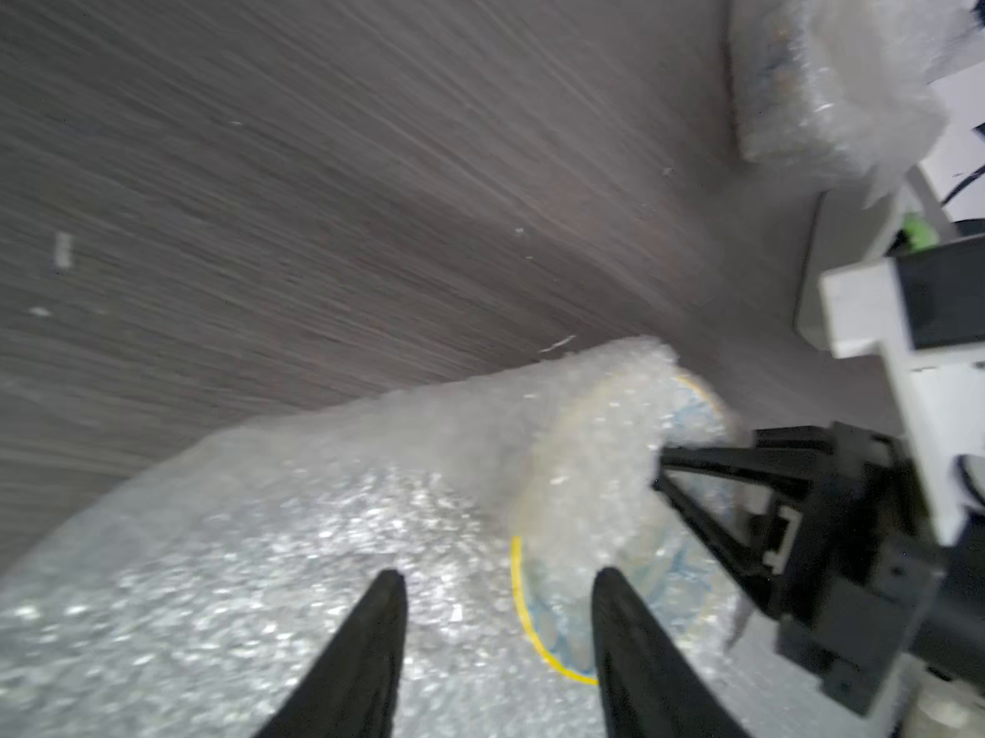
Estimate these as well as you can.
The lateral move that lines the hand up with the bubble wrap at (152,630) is 10.6 cm to the left.
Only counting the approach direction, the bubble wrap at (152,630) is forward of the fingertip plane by 2.0 cm.
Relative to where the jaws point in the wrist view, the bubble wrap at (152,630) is 4.4 cm down.
